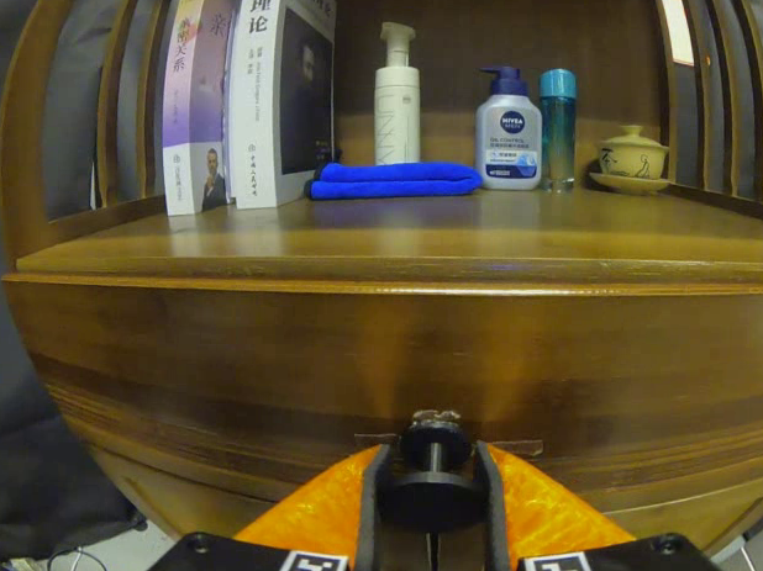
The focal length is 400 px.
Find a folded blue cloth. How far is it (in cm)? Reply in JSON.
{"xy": [394, 180], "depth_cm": 30.4}
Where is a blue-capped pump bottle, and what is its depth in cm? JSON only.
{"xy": [508, 133], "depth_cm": 33.6}
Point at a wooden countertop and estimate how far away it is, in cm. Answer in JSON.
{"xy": [458, 244], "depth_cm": 14.8}
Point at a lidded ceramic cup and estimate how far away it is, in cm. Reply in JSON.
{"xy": [633, 158], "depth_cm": 35.2}
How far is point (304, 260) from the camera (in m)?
0.132
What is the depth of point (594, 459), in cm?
14.7
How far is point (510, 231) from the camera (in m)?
0.175
